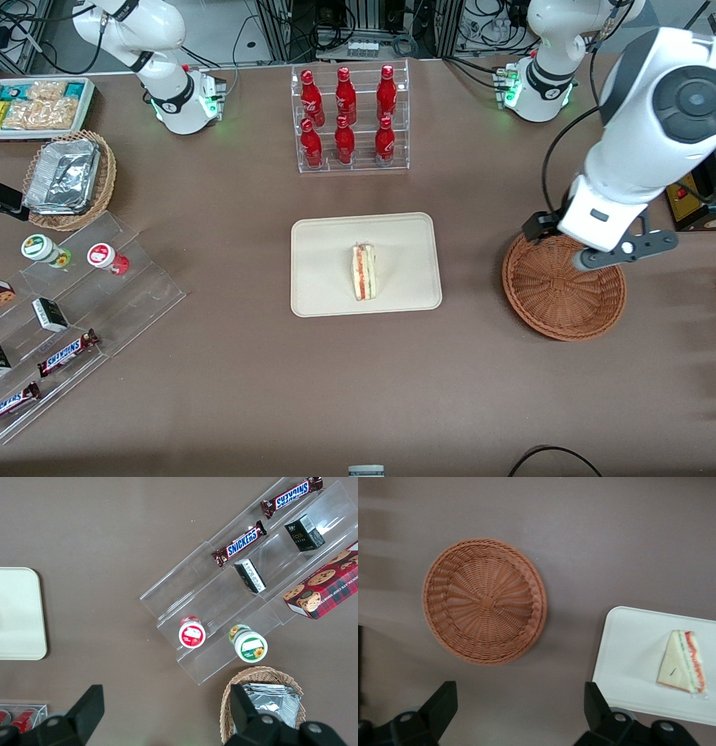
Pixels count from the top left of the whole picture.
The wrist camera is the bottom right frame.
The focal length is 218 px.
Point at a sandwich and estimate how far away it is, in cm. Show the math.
Location: (684, 662)
Opposite edges: (679, 689), (695, 637)
Span in pixels = √((695 - 679)² + (689 - 637)²) = 54 px
True span ≈ 13.8 cm
Distance = focal length · true span / span in pixels = 218 · 13.8 / 54 = 55.7 cm
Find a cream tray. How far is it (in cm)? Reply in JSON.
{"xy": [626, 657], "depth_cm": 54.3}
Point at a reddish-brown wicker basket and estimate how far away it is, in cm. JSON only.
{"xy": [485, 602], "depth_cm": 53.5}
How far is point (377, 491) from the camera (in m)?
0.521
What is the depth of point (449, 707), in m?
0.138
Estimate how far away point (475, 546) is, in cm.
47.7
